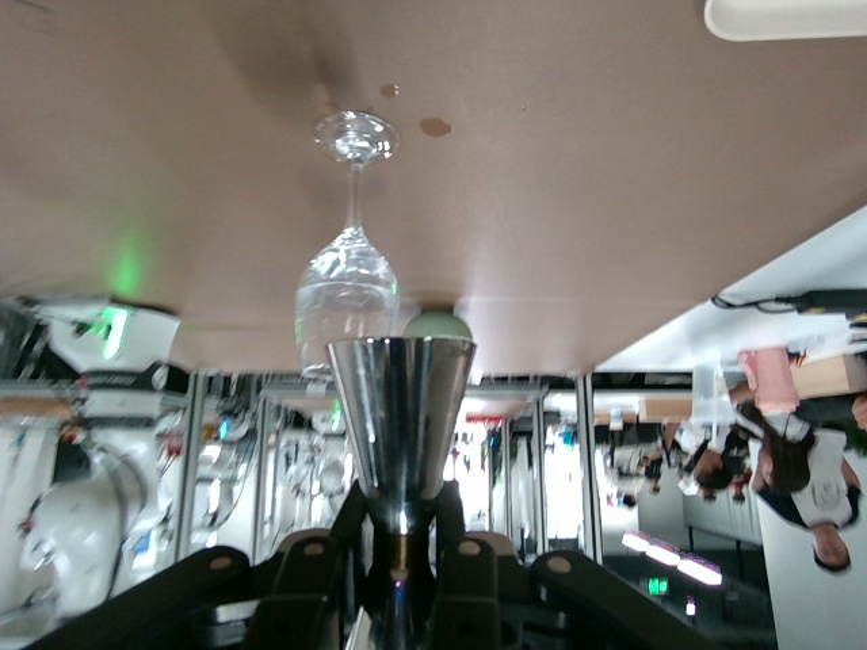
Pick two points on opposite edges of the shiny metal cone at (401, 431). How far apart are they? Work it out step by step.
Real size ≈ 5.0 cm
Opposite edges: (401, 339), (401, 534)
Size in the image = 534 − 339 = 195 px
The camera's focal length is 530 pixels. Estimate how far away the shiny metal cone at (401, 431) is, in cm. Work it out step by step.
Distance from the camera = focal length × real size / size in the image = 530 × 5.0 / 195 = 13.6 cm
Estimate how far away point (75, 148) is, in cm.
44.1
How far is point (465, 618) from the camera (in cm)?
8.8
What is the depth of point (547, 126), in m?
0.414
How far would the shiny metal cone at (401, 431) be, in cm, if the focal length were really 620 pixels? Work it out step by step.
Distance from the camera = focal length × real size / size in the image = 620 × 5.0 / 195 = 15.9 cm
